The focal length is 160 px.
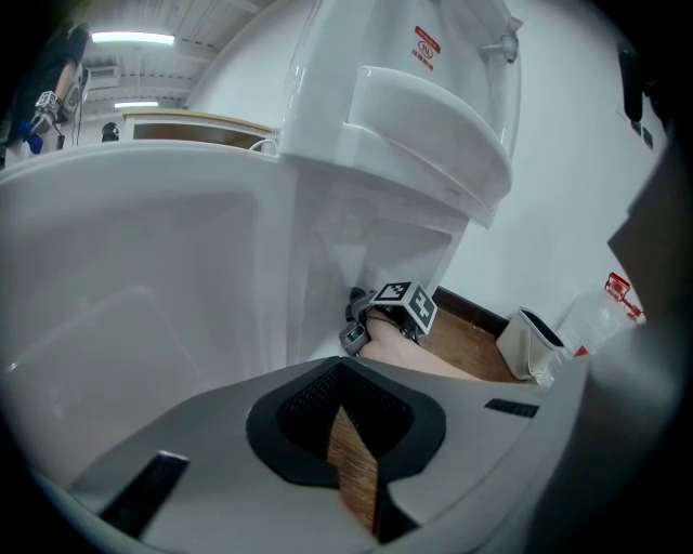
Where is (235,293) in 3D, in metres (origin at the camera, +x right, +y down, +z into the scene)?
(-0.070, 0.013, 0.095)

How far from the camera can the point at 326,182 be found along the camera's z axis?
0.341ft

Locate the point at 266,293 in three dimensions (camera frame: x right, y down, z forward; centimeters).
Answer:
(-5.7, 1.5, 11.6)

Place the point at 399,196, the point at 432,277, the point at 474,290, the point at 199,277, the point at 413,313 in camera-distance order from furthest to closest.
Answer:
the point at 474,290 → the point at 432,277 → the point at 413,313 → the point at 399,196 → the point at 199,277

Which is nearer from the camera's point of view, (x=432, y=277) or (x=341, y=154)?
(x=341, y=154)

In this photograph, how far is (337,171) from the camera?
9.2 cm

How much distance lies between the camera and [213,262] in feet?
0.247

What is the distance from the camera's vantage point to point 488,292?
584 mm

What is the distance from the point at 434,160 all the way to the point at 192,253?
157 mm

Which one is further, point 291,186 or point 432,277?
point 432,277

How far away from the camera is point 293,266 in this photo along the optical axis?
12.5cm

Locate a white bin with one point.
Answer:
[533, 341]

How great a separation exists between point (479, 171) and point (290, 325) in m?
0.223

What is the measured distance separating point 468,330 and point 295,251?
2.660 ft

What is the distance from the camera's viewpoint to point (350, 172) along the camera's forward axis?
9.1cm

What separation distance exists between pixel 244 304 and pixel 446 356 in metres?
0.631

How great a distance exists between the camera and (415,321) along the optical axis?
212 mm

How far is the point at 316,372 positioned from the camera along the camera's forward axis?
0.278ft
